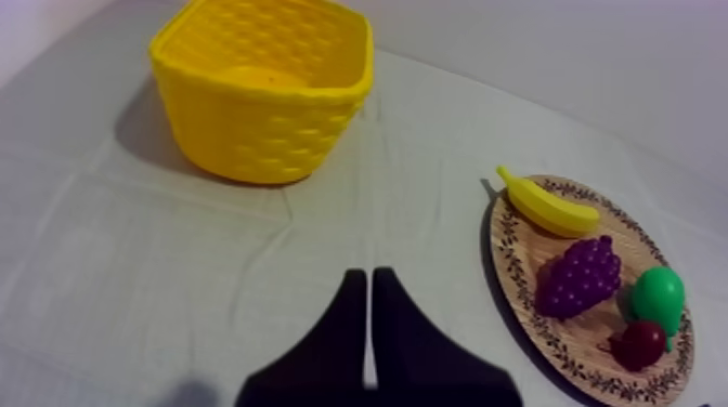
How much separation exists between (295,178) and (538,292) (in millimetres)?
256

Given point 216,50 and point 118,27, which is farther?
point 118,27

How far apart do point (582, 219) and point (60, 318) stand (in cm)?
51.3

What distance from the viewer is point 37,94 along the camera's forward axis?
36.7 cm

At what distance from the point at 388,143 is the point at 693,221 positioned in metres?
0.634

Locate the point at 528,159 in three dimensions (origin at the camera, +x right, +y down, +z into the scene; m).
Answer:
(0.234, -0.067, 0.562)

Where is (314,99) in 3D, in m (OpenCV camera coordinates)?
(-0.036, -0.080, 0.303)

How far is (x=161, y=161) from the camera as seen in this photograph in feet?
1.196

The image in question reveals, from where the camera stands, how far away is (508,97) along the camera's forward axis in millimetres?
689

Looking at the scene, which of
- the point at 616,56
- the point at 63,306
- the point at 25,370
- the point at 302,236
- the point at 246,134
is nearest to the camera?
the point at 25,370

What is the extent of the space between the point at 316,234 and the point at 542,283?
0.734 feet

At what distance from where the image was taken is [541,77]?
0.676 metres

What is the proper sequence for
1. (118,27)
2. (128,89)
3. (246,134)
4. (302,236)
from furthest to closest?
1. (118,27)
2. (128,89)
3. (302,236)
4. (246,134)

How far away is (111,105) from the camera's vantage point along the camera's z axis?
393 millimetres

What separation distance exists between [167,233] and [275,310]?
11.1 cm

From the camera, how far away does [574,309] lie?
1.149 feet

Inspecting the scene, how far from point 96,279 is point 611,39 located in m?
0.818

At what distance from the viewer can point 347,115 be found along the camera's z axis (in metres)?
0.341

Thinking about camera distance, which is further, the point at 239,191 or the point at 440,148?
the point at 440,148

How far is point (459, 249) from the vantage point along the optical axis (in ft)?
1.314

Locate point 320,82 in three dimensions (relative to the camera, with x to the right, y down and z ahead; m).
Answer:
(-0.052, -0.150, 0.490)

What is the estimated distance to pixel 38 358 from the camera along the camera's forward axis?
8.14 inches

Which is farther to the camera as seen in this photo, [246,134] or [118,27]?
[118,27]
